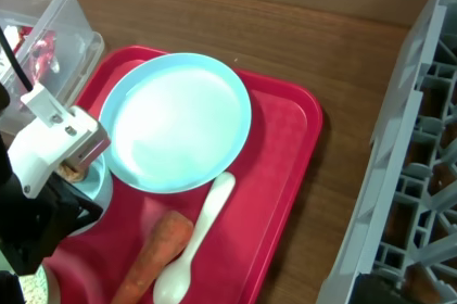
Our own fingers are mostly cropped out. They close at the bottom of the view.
1. Which way is the carrot at pixel x=172, y=232 from the gripper, left or right?
left
2. Which way should I jog the tool to line it up with the red tray at pixel x=92, y=258, left or right?
left
3. Determine the left-right offset of the plate at pixel x=174, y=118 from the fingertips. Answer in mm.
15 mm left
4. Still short of the carrot at pixel x=172, y=232 after the jaws advance 400 mm straight ahead?
no
5. How far in the gripper's pointing direction does the red tray at pixel x=92, y=258 lie beyond the fingertips (mm)?
234 mm
6. How much further along its pointing direction must the tool tip go to reach the level of the plate at pixel x=174, y=118 (mm)?
342 mm
